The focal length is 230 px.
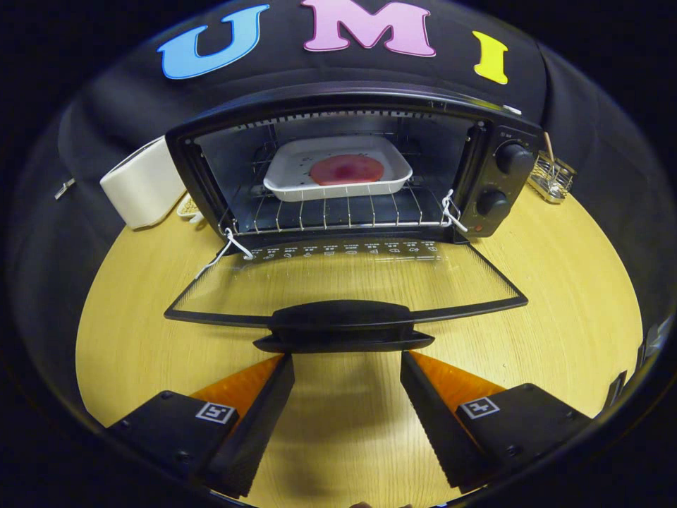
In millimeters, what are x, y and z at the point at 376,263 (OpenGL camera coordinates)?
(42, -12, -253)

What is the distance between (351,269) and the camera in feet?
0.821

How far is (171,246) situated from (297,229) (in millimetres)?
231

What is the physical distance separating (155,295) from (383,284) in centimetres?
30.3

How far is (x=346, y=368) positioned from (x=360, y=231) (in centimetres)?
16.5

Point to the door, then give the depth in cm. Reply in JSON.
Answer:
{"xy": [341, 279], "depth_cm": 24.2}

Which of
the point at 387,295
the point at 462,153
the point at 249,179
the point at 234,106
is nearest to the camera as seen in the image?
the point at 234,106

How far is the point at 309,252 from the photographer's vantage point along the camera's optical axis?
0.868ft

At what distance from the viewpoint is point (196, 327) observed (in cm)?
21.3

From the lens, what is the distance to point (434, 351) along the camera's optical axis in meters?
0.190

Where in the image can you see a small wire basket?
(553, 178)

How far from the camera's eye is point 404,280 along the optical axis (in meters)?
0.238

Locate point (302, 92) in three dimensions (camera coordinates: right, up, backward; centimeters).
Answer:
(-2.7, 13.3, -12.4)

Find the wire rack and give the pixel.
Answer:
(341, 212)

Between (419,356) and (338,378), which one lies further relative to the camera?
(338,378)

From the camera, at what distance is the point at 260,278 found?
0.808 ft

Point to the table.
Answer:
(567, 297)

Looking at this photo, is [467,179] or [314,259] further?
[314,259]

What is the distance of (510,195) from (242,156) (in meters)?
0.319

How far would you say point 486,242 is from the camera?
272 mm

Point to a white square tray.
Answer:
(285, 185)

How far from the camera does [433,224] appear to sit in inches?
9.24

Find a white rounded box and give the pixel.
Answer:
(144,184)
